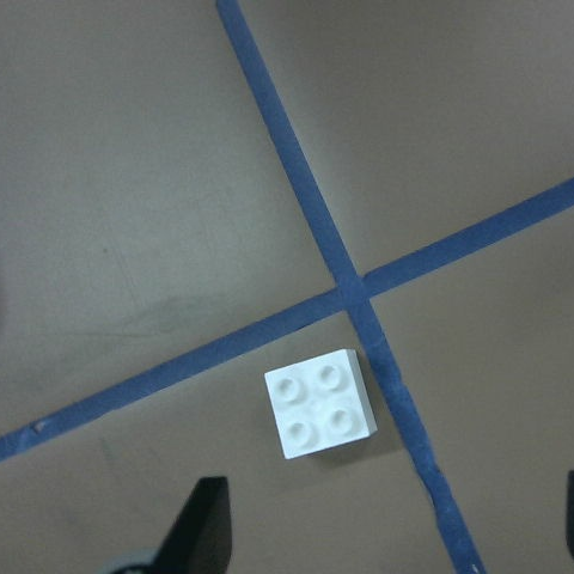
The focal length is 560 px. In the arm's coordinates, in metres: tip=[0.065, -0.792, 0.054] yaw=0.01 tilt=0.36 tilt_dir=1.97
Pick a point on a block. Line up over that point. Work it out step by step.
Block: at (318, 395)
Where the gripper would land: (404, 469)
Offset right in the picture: about -0.029 m
Offset up in the picture: about 0.027 m
Picture right, in the arm's axes = (cos(yaw), sin(yaw)) = (cos(0.01), sin(0.01)) = (1.000, 0.010)
Picture up, in the arm's axes = (-sin(yaw), cos(yaw)) = (-0.010, 1.000)
Move = offset right * picture right + offset up * picture up = -0.029 * (1.000, 0.010) + 0.027 * (-0.010, 1.000) = (-0.029, 0.027) m
New position = tip + move = (0.065, -0.792) + (-0.029, 0.027) = (0.036, -0.765) m
Distance to move = sqrt((-0.029)^2 + 0.027^2) = 0.040 m
Lined up to begin with (within 0.02 m)? 0.040 >= 0.02, so no
